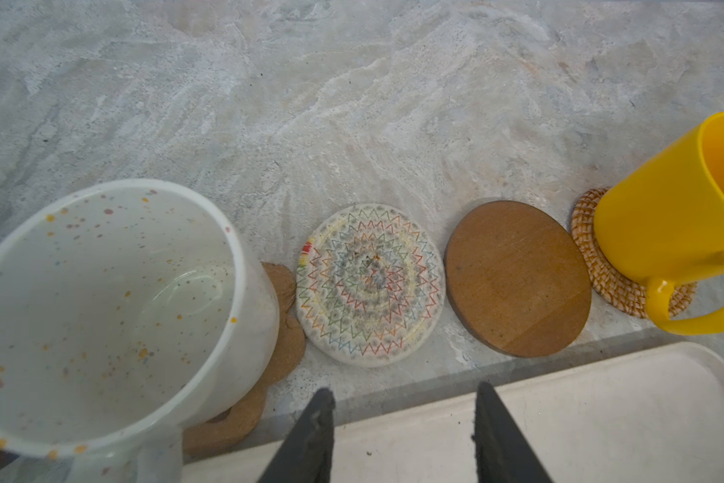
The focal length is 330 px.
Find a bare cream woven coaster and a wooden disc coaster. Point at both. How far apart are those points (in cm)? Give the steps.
Bare cream woven coaster: at (370, 284), depth: about 22.8 cm
Wooden disc coaster: at (515, 277), depth: about 24.0 cm
Difference in the image plane: about 10.4 cm
Depth difference = 24.0 - 22.8 = 1.2 cm
Straight-line distance = sqrt(difference in the image plane^2 + depth difference^2) = sqrt(10.4^2 + 1.2^2) = 10.5 cm
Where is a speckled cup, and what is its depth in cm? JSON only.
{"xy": [102, 311], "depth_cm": 17.0}
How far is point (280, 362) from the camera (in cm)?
20.1
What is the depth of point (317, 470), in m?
0.077
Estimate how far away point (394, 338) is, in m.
0.215
